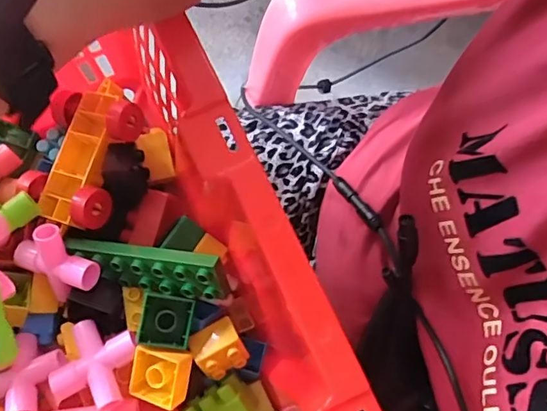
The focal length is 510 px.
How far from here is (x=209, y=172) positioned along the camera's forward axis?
0.810 feet

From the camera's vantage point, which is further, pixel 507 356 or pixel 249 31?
pixel 249 31

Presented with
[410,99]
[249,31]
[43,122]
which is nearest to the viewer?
[43,122]

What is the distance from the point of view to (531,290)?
0.262 meters

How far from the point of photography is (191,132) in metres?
0.249

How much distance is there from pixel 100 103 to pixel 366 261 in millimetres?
234

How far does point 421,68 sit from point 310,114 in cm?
57.4

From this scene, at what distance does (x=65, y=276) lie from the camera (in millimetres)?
323

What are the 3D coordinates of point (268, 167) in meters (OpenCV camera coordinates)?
(-0.005, -0.036, 0.474)

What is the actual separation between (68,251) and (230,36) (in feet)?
2.390

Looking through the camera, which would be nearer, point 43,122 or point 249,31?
point 43,122

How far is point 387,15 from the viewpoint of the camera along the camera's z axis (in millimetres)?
419

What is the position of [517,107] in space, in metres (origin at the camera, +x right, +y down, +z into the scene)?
(0.113, -0.046, 0.240)

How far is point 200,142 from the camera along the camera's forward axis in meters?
0.249

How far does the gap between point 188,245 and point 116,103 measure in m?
0.109

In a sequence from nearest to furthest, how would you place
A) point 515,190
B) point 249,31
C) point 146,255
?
point 515,190
point 146,255
point 249,31

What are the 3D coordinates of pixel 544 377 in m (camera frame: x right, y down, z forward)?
(0.124, 0.079, 0.241)

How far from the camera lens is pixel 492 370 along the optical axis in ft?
0.885

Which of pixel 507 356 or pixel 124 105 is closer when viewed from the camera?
pixel 507 356

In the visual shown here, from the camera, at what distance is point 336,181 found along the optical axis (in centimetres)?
40.8

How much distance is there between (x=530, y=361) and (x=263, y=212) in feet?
0.472

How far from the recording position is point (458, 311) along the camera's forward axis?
0.974ft

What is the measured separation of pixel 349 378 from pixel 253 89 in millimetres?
385
